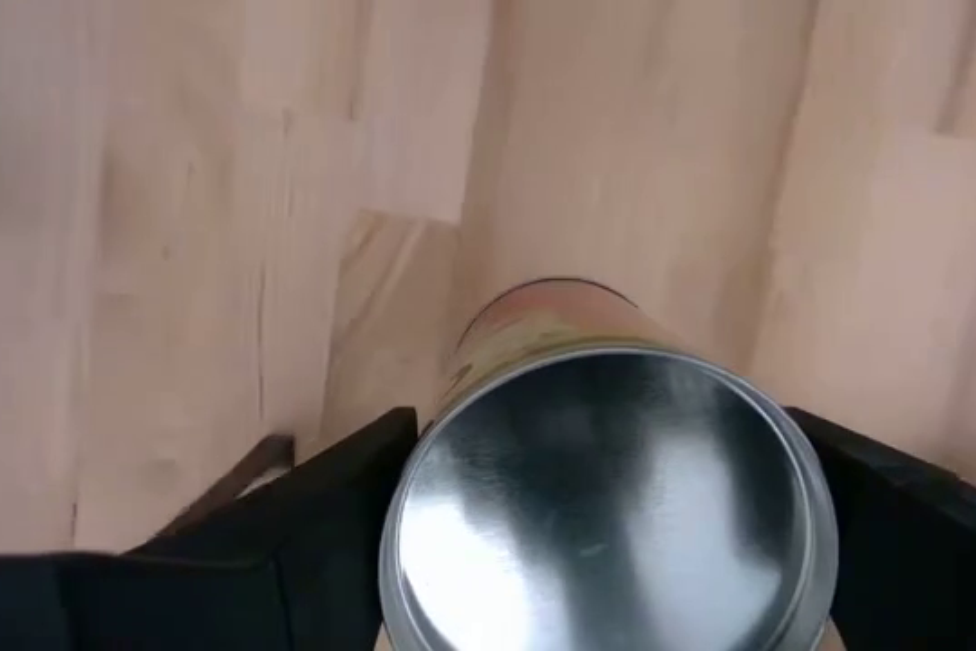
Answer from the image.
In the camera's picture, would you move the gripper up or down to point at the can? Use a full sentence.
For the fingers to point right at the can, the wrist-cam view says move down.
